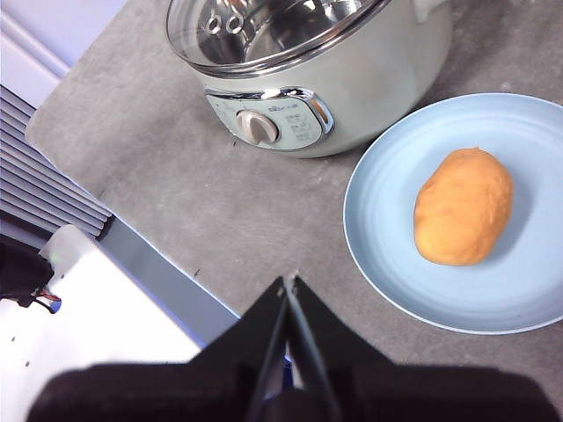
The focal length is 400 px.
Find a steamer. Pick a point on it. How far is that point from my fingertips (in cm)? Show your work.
Where the fingertips would meet: at (288, 286), depth: about 13.4 cm
Steamer: at (352, 88), depth: about 31.4 cm
Forward = object depth - fingertip depth = 31.4 - 13.4 = 18.0 cm
Right of the fingertips: about 5.0 cm
Down from the fingertips: about -12.2 cm
Straight-line distance = sqrt(forward^2 + right^2 + down^2) = sqrt(18.0^2 + 5.0^2 + (-12.2)^2) = 22.3 cm
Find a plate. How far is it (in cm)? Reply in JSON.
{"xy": [387, 221], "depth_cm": 34.4}
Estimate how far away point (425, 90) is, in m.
0.359
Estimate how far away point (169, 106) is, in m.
0.567
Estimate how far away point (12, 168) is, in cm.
136.7
